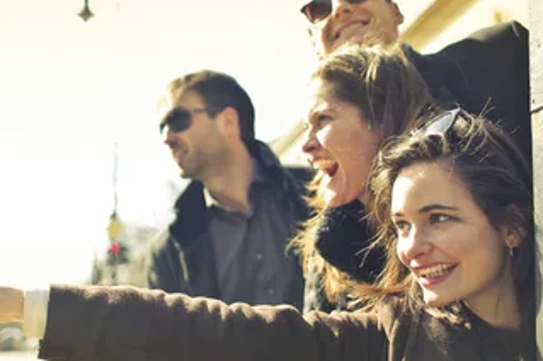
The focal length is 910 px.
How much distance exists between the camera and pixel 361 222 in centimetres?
230

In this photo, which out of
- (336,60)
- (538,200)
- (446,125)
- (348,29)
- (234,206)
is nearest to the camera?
(538,200)

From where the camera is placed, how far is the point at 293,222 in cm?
352

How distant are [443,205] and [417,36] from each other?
5.07 m

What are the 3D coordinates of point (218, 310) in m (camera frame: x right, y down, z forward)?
(-0.11, 0.28, 1.91)

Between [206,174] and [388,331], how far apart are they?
1.86 meters

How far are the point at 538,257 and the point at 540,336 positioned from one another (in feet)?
0.44

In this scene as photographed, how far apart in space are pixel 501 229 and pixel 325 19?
1.36m

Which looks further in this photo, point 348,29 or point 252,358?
point 348,29

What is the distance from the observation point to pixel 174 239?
3.45m

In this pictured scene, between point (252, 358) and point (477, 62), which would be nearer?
point (252, 358)

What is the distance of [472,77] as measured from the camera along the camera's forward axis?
7.23 feet

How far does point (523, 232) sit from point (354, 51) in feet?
2.39

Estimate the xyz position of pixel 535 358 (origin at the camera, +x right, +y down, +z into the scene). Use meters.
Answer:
(0.47, 0.32, 1.64)

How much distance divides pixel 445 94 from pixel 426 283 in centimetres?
58

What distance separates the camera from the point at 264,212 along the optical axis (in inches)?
141

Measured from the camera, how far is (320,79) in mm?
2320

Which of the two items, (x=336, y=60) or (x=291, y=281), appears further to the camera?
(x=291, y=281)

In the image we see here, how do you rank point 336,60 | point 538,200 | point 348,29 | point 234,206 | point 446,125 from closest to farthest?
1. point 538,200
2. point 446,125
3. point 336,60
4. point 348,29
5. point 234,206

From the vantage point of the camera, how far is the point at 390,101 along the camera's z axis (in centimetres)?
222

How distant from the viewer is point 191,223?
351 cm

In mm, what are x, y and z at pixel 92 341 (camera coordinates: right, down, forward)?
(-369, 332, 1853)

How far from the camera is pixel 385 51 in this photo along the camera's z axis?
7.52 ft
